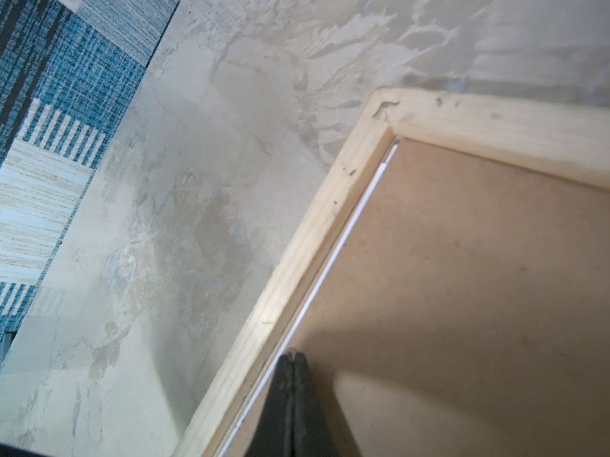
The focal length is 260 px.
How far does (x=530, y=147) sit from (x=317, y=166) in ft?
0.285

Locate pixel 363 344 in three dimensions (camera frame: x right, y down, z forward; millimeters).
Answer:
(20, 38, 91)

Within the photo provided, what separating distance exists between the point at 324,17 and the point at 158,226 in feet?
0.669

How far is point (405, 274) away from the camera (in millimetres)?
90

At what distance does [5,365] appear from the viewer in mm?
418

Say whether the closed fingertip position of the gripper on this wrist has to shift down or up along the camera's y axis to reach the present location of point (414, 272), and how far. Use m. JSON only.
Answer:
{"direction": "up", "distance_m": 0.036}

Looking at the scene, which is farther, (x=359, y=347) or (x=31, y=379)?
(x=31, y=379)

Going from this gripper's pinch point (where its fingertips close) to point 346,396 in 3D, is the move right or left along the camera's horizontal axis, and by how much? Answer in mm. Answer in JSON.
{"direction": "right", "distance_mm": 21}

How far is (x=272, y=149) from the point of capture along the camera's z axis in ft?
0.543

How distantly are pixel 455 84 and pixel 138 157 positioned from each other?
1.116ft

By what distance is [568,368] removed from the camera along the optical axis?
65 millimetres

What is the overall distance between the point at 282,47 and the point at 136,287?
0.222 meters

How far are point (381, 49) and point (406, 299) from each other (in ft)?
0.398

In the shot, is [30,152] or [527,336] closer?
[527,336]

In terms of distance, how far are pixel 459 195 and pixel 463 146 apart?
0.015m

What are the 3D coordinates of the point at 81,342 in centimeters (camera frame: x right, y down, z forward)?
(-23.5, 11.2, 25.7)

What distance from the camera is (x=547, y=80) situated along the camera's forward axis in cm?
9.2

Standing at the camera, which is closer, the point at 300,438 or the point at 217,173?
the point at 300,438

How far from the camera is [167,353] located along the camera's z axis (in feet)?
0.554

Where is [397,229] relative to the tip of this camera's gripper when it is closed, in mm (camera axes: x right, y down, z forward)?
(39, -49, 0)

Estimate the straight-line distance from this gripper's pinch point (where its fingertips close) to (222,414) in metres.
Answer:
0.043

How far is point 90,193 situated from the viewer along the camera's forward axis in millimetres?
397

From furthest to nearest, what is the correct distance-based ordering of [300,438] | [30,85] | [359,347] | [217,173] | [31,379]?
[30,85] > [31,379] > [217,173] > [359,347] > [300,438]

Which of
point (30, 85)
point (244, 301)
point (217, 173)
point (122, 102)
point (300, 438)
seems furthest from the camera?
point (122, 102)

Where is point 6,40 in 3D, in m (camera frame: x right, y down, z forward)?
(-0.440, -0.260, 0.350)

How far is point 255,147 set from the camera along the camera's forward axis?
6.95 inches

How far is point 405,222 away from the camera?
9.4 centimetres
